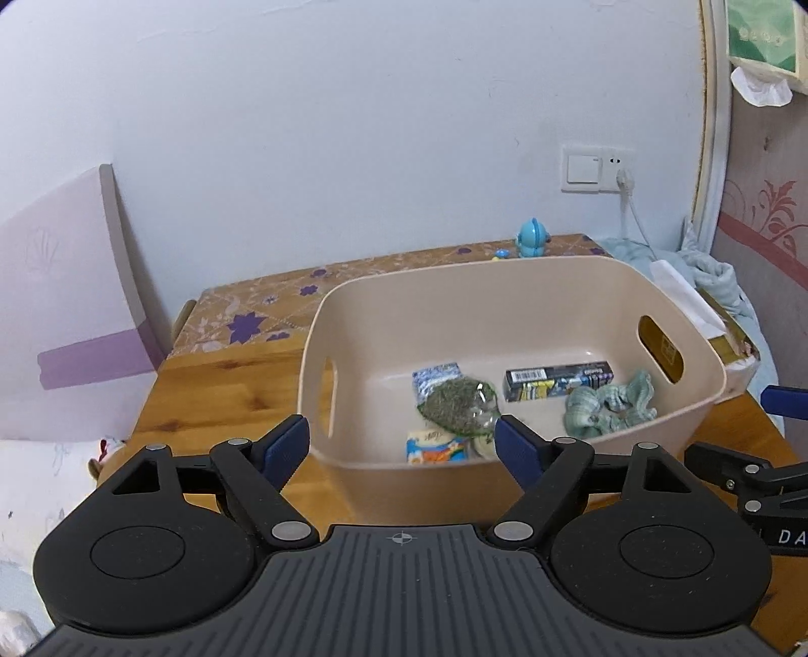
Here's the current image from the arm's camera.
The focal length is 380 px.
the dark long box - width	30 millimeters.
